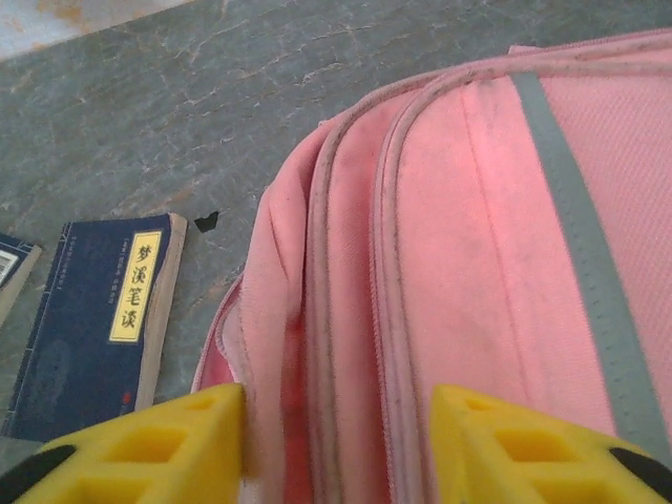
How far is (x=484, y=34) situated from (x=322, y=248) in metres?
0.31

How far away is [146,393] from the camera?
0.994ft

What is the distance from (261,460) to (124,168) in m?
0.38

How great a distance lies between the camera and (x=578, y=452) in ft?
0.21

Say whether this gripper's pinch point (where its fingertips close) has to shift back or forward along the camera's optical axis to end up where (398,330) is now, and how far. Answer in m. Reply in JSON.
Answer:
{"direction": "forward", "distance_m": 0.025}

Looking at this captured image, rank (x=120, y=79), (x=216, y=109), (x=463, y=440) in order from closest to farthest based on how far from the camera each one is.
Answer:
(x=463, y=440), (x=216, y=109), (x=120, y=79)

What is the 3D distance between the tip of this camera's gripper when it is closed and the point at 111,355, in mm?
290

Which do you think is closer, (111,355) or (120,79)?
(111,355)

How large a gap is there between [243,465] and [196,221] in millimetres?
293

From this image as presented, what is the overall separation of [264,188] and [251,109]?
8.7 centimetres

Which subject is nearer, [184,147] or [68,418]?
[68,418]

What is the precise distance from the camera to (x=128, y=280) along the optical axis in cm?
33.8

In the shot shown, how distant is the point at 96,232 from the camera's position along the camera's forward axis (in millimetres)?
368

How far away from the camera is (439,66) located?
0.35 m

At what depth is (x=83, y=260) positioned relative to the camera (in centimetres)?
36.1

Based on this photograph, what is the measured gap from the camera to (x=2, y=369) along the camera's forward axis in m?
0.35

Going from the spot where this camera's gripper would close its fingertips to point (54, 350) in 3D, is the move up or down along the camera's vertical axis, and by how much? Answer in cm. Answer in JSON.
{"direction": "down", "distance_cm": 4.9}

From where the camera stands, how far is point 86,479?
0.192 feet

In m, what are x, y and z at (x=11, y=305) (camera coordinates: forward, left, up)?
(0.374, 0.303, -0.052)

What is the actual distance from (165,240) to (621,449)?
334 millimetres

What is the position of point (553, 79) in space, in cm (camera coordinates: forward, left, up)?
(17.3, -9.1, 7.2)

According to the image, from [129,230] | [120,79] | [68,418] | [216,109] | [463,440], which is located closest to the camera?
[463,440]

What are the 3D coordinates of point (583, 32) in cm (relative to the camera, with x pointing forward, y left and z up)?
(32.2, -19.2, 17.1)

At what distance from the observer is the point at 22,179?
1.408ft

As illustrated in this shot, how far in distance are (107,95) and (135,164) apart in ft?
0.36

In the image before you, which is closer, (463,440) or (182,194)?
(463,440)

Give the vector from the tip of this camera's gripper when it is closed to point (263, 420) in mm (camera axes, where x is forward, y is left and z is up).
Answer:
(0, 18, -4)
